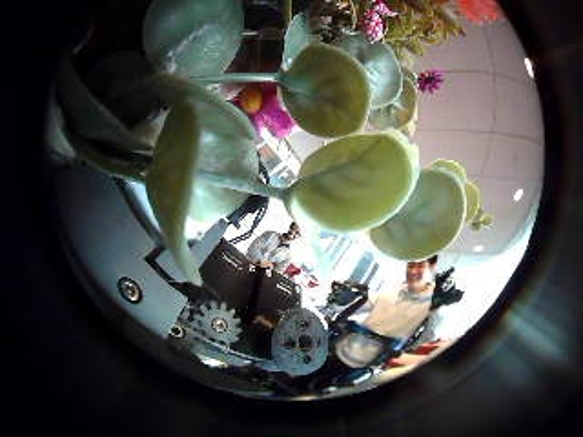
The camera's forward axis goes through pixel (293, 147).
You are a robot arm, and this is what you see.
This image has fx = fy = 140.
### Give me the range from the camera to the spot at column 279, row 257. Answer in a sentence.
It's roughly 114.7cm from the lens.

